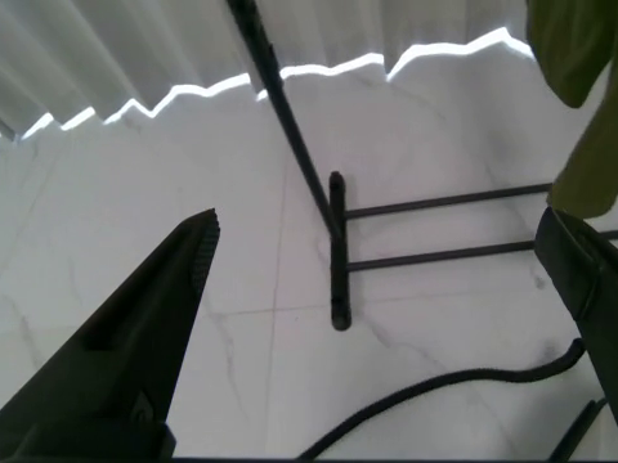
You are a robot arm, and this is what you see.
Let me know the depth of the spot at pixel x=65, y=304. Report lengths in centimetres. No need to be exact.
I'd estimate 109 centimetres.
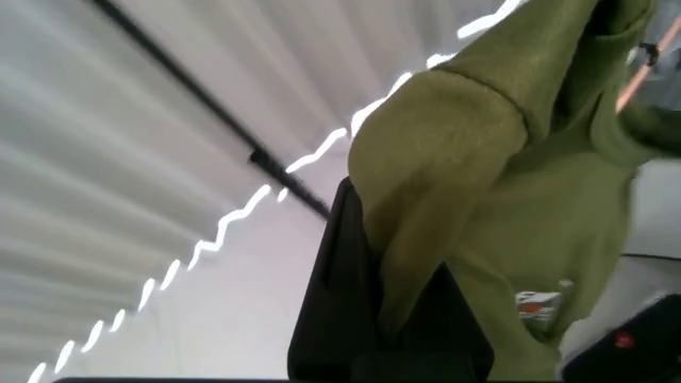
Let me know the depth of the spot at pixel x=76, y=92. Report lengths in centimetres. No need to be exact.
I'd estimate 96 centimetres.
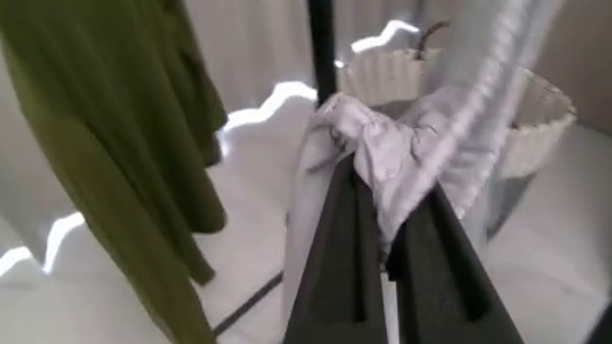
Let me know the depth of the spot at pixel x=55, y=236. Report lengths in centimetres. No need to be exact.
I'd estimate 144 centimetres.
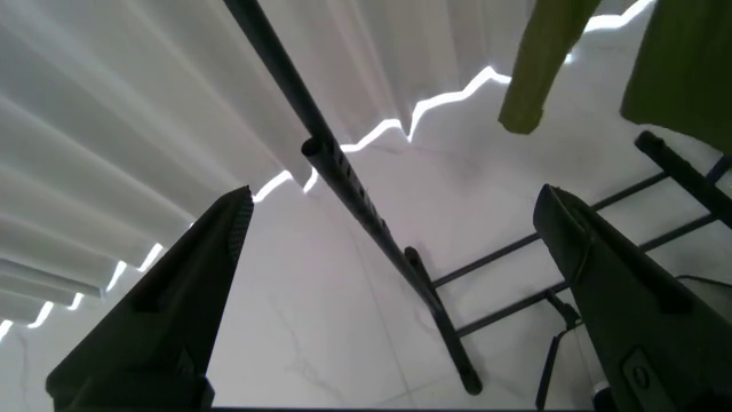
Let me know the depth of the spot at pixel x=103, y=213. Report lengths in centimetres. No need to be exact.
I'd estimate 115 centimetres.
